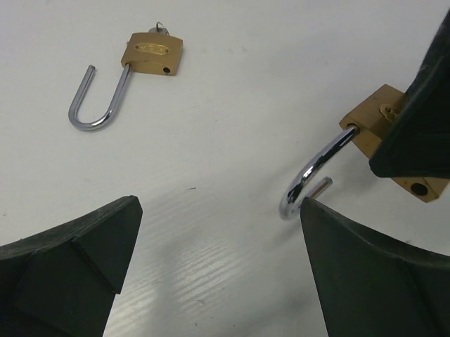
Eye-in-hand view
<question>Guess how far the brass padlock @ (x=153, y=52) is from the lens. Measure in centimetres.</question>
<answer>28.8 centimetres</answer>
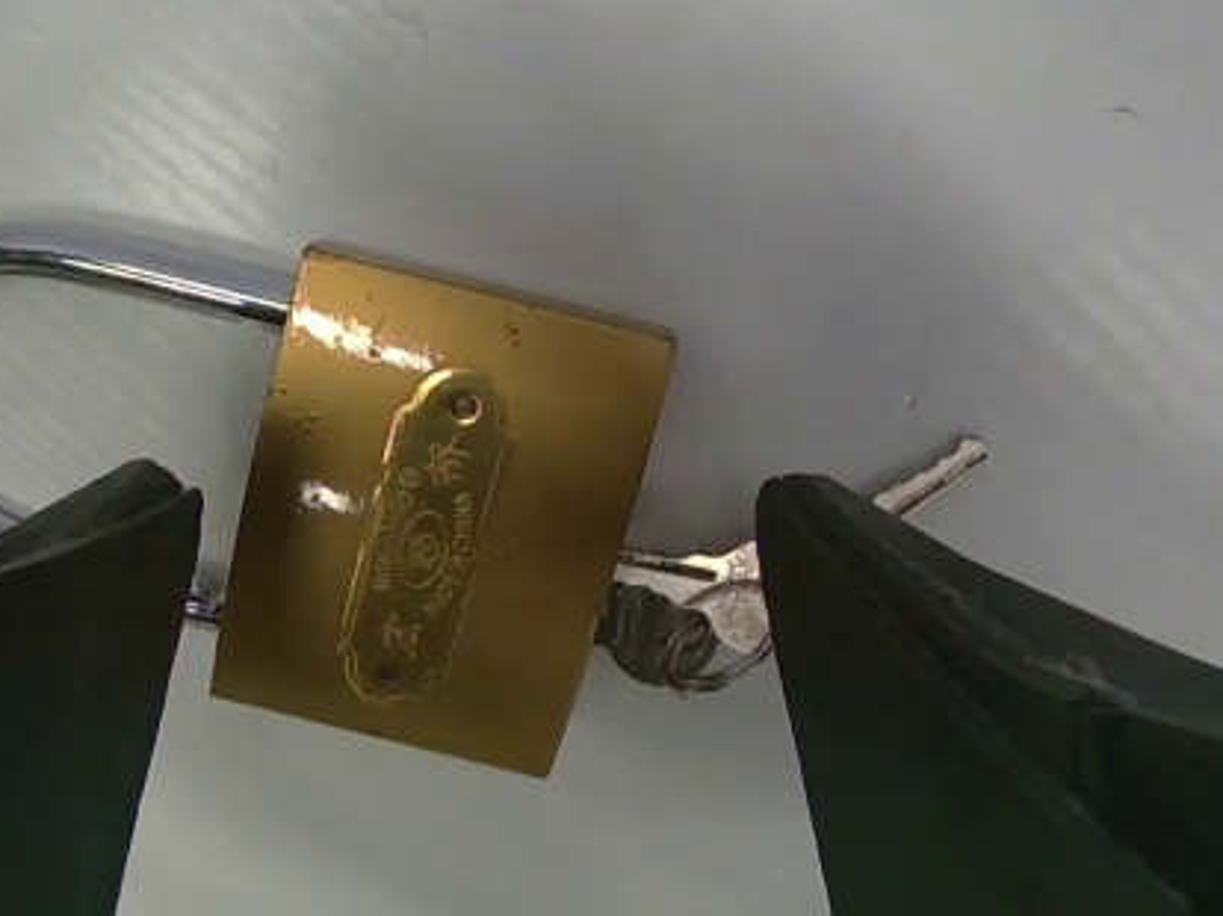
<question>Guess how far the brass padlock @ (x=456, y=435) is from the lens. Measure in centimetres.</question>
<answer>15.2 centimetres</answer>
